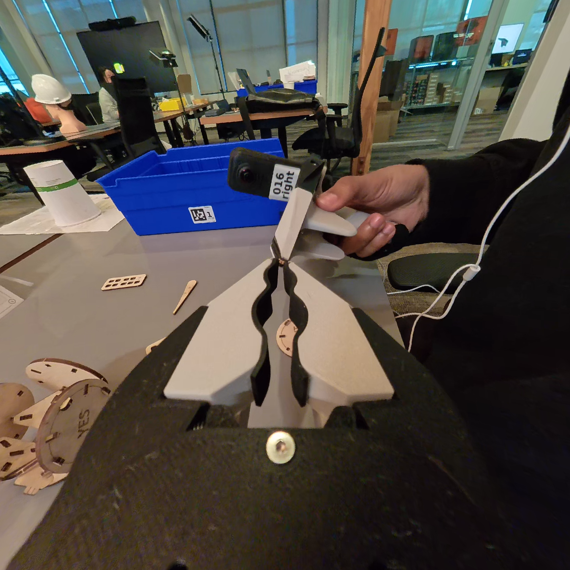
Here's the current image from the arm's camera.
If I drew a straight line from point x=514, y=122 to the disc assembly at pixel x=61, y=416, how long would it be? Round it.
Around 329 cm, point to point.

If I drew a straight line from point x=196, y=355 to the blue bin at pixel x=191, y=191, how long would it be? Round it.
Around 37 cm, point to point.

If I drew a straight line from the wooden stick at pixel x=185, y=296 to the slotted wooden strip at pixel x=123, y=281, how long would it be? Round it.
Around 11 cm, point to point.

